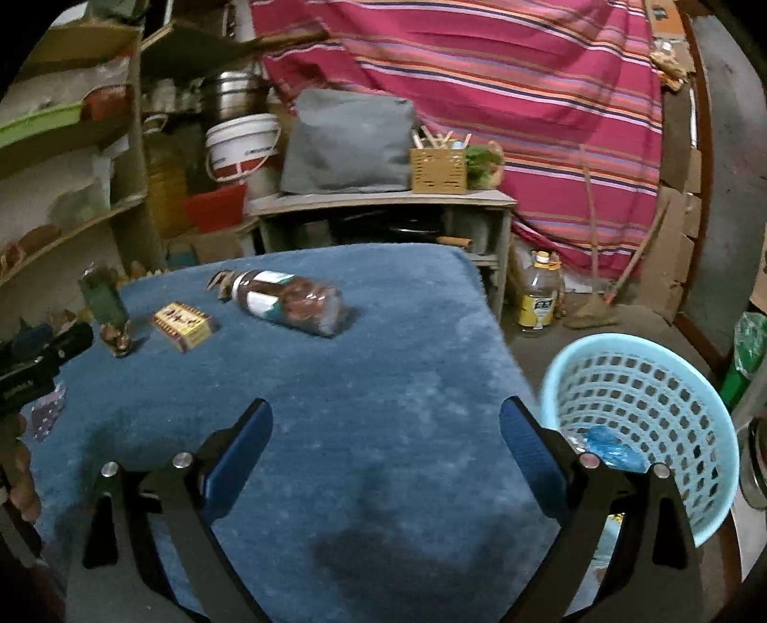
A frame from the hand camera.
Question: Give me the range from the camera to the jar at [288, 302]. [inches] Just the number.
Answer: 11.8

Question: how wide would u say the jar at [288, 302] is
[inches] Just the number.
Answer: 2.2

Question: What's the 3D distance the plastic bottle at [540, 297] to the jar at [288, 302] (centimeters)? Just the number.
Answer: 98.3

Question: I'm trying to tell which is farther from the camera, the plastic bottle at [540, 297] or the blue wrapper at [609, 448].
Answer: plastic bottle

